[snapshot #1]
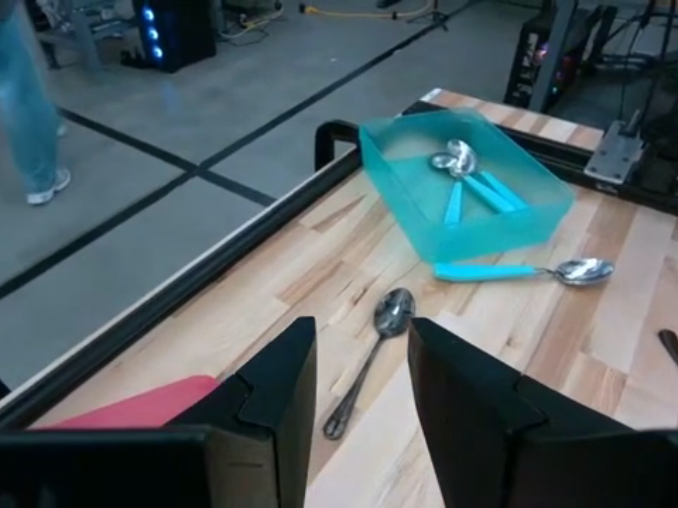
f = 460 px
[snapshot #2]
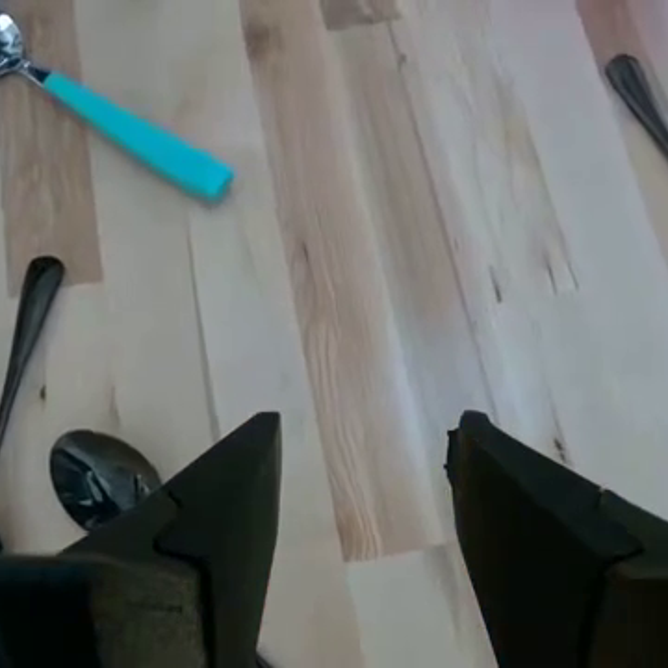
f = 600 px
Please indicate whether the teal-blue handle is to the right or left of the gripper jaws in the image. Left
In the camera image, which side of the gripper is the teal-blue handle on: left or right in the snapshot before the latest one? Right
